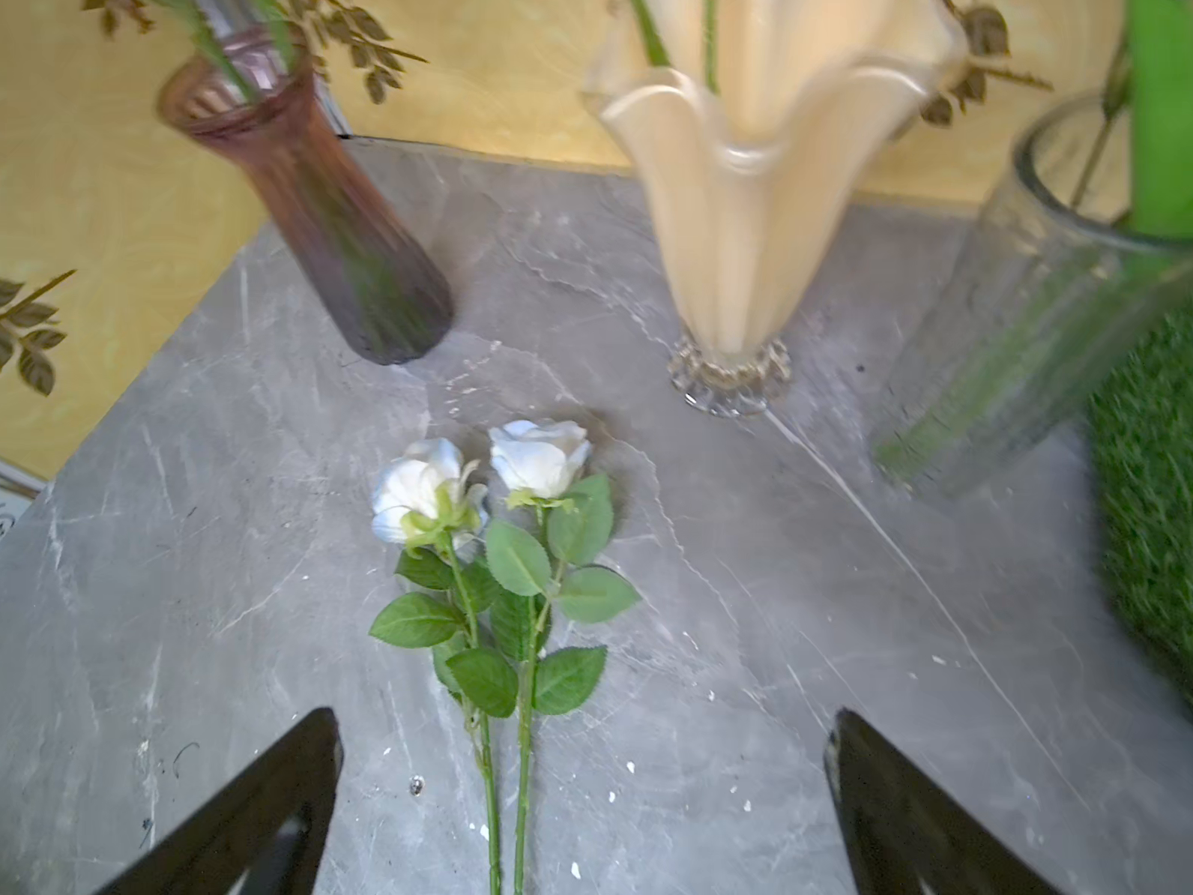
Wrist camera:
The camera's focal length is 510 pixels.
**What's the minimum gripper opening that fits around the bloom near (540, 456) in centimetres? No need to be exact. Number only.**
6

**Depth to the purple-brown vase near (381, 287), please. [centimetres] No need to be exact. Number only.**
40

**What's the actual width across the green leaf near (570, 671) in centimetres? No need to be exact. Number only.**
4

